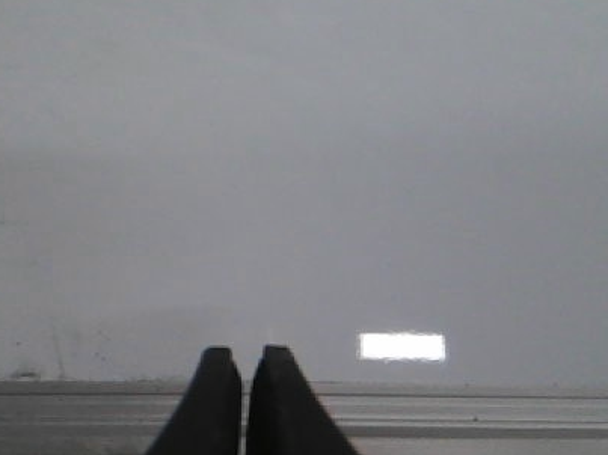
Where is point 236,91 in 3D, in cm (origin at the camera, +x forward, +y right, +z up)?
(17.1, -1.6, 3.2)

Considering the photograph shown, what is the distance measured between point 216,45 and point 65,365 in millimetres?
81

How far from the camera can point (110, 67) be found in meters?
0.170

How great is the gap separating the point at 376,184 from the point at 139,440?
7.9cm

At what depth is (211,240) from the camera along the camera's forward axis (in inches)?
6.66

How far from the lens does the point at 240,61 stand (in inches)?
6.76

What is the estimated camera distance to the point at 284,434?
87 mm

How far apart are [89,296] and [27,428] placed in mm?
32

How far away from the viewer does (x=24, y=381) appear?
0.544 feet

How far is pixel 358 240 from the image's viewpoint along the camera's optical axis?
0.569 feet

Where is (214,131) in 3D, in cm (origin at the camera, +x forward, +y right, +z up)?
(17.1, -2.1, 2.2)

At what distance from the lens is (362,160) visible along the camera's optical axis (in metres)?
0.175

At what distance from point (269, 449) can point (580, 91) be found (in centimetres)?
13.0

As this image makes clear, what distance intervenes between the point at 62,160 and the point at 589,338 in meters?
0.125

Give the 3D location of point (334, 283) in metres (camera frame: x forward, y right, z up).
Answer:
(0.172, 0.007, -0.013)

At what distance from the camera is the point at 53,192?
168 millimetres

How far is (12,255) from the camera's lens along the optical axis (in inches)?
6.55

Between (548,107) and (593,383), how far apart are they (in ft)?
0.207
